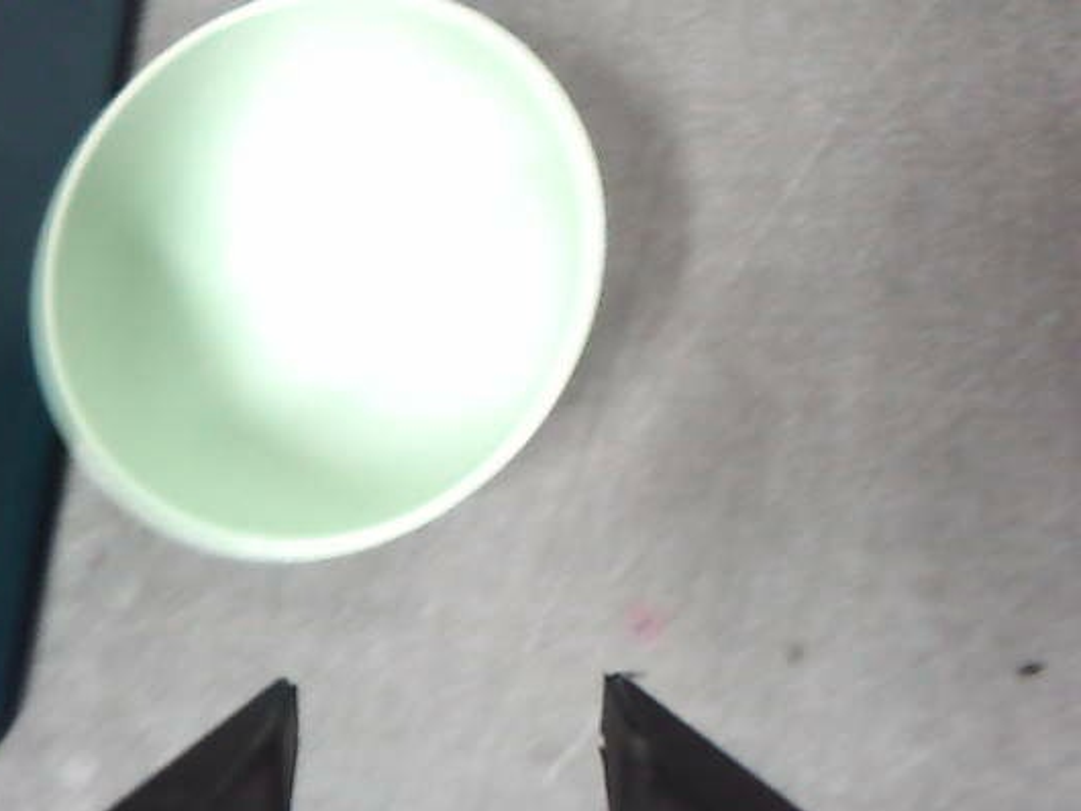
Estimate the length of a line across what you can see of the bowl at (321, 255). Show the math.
True size ≈ 13.8 cm
Edge pixels: (35, 280), (600, 280)
Size in the image = 600 − 35 = 565 px
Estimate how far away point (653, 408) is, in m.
0.25
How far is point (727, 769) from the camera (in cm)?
9.7
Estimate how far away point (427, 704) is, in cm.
24.7
